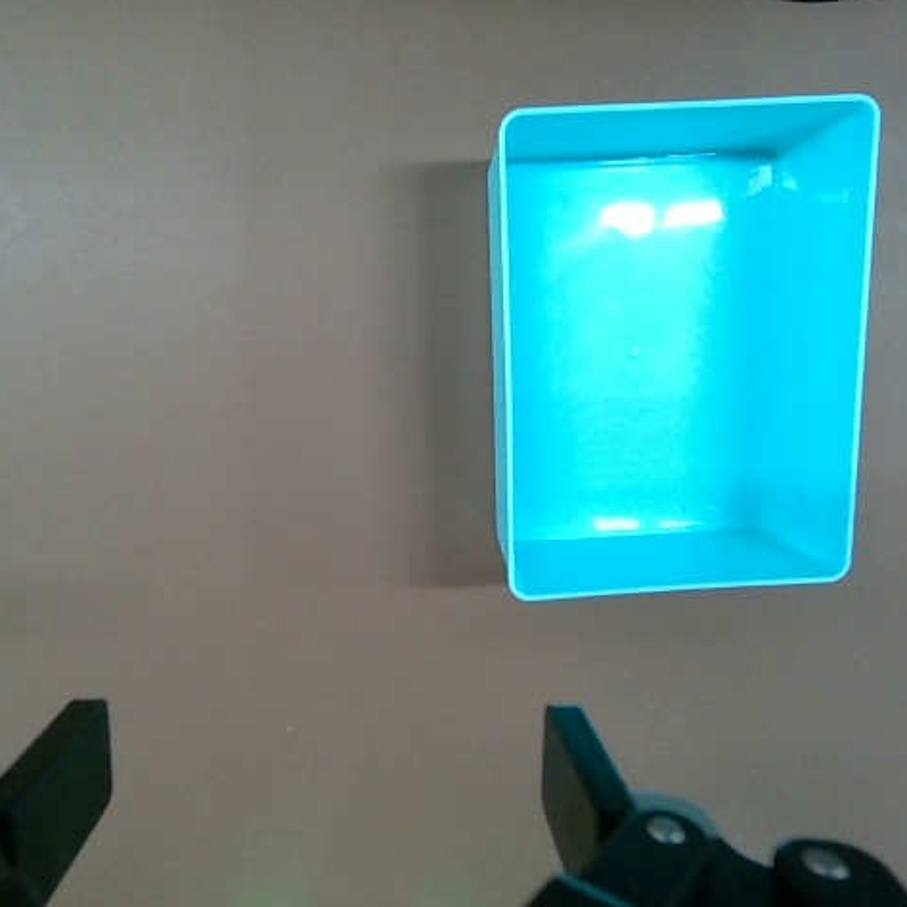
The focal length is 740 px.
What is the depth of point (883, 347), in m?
0.59
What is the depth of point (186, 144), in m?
0.55
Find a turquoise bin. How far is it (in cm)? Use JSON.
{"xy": [682, 245], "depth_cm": 57.8}
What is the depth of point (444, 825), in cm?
65.9
